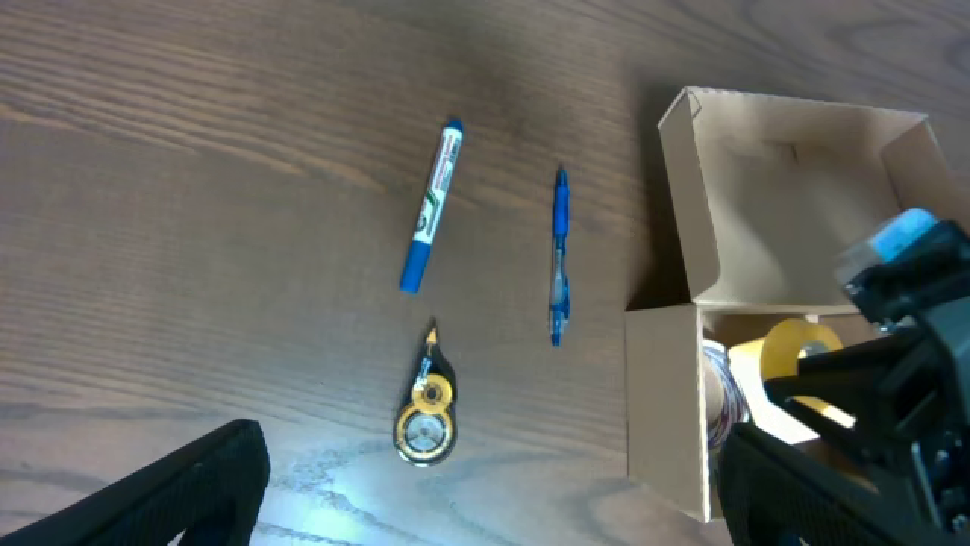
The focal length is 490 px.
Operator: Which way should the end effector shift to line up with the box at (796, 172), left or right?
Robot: That's right.
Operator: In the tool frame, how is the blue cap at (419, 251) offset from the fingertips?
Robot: Go 5.2 centimetres to the left, 7.6 centimetres down and 27.0 centimetres forward.
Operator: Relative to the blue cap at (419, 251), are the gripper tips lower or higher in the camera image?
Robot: In the camera image, the gripper tips appear lower than the blue cap at (419, 251).
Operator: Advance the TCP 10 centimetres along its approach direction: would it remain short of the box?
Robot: yes
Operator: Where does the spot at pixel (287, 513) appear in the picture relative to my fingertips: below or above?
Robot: The spot at pixel (287, 513) appears below the fingertips in the picture.
